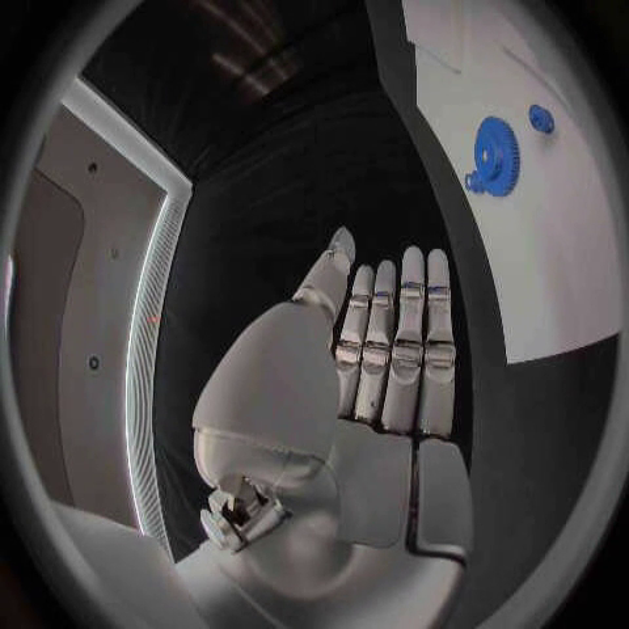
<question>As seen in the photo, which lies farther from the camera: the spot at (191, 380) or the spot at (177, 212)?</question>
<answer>spot at (177, 212)</answer>
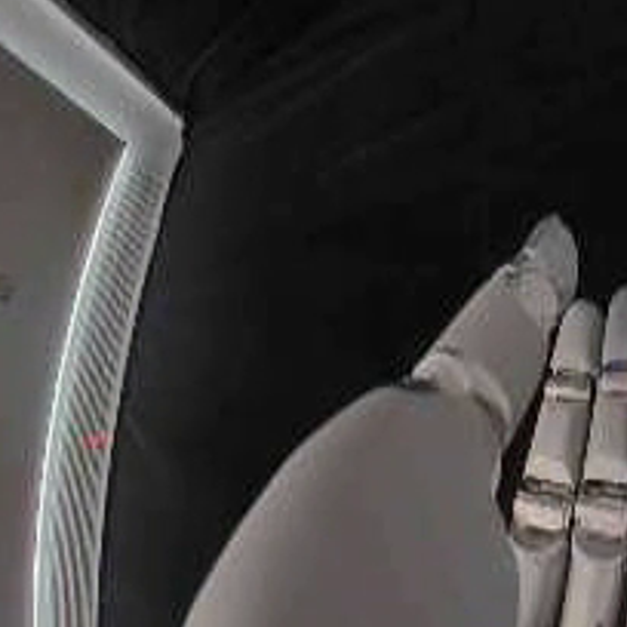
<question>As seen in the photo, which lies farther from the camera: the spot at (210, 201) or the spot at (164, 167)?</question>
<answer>spot at (164, 167)</answer>
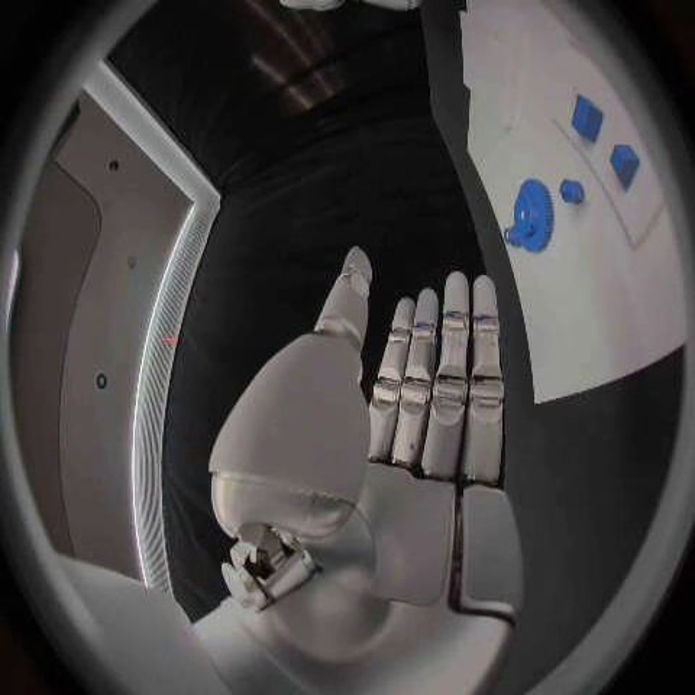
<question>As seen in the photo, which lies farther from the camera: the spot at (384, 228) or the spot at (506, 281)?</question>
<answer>spot at (384, 228)</answer>
